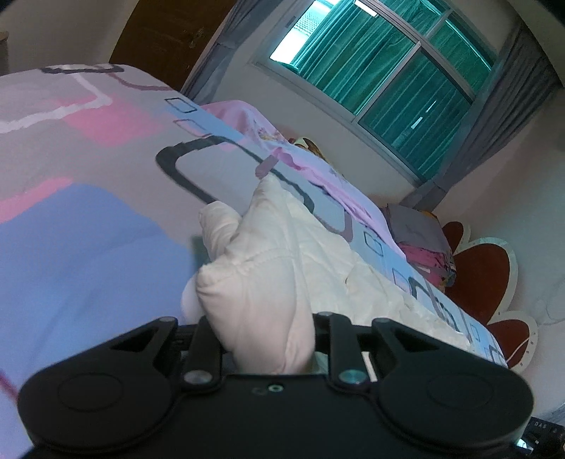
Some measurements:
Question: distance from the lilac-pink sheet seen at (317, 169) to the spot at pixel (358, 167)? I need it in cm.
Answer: Around 119 centimetres

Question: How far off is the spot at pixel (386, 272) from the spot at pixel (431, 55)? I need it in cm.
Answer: Around 188 centimetres

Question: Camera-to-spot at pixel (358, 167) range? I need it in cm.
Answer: Around 187 centimetres

